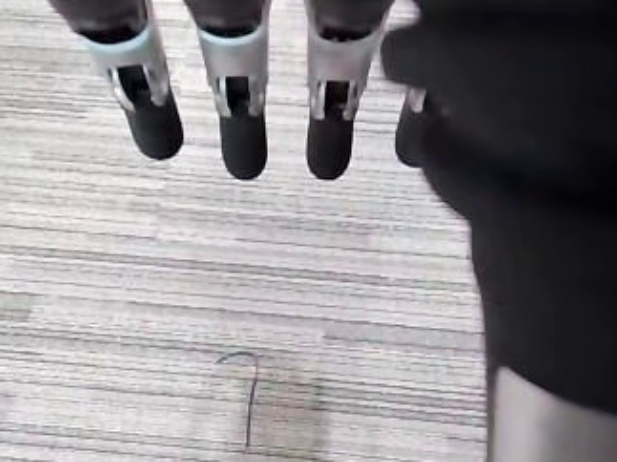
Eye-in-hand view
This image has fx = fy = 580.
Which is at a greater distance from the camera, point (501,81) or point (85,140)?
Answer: point (85,140)
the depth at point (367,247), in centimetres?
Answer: 64.3
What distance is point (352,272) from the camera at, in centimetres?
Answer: 63.2
